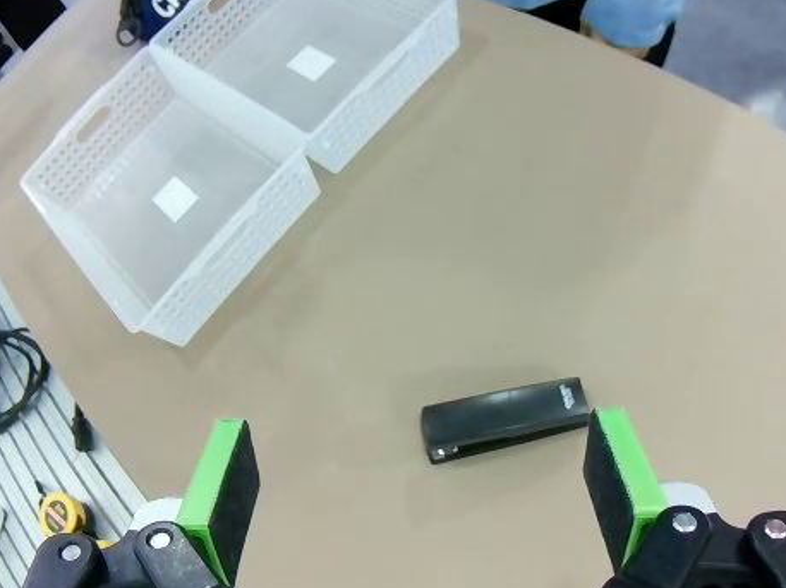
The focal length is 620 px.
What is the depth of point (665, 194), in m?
0.491
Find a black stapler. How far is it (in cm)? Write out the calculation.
Pixel: (507, 420)
Edges: (423, 437), (585, 401)
Size in pixels = sqrt((585 - 423)^2 + (437 - 401)^2) = 166 px
Physical size ≈ 11.3 cm
Distance = focal length * physical size / size in pixels = 620 * 11.3 / 166 = 42.2 cm
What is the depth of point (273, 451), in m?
0.471
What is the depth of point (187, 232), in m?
0.590
